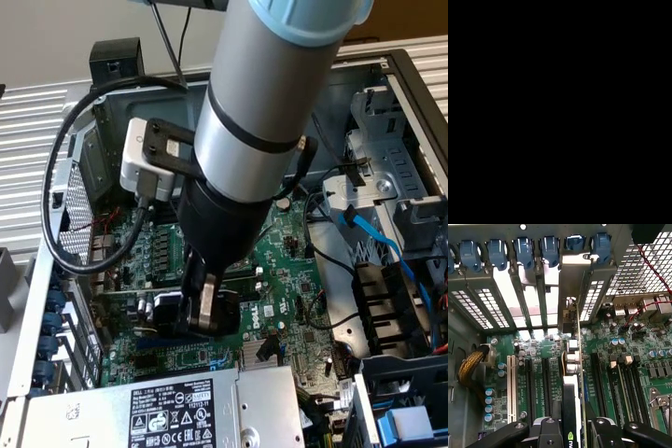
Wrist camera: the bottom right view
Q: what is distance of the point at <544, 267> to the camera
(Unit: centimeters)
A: 15.0 centimeters
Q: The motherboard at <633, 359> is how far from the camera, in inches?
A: 9.3 inches
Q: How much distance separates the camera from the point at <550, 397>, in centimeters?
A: 21.6 centimeters
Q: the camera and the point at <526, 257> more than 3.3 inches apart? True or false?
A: true
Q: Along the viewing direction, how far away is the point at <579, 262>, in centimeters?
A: 14.8 centimeters
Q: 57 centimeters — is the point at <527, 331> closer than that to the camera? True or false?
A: true
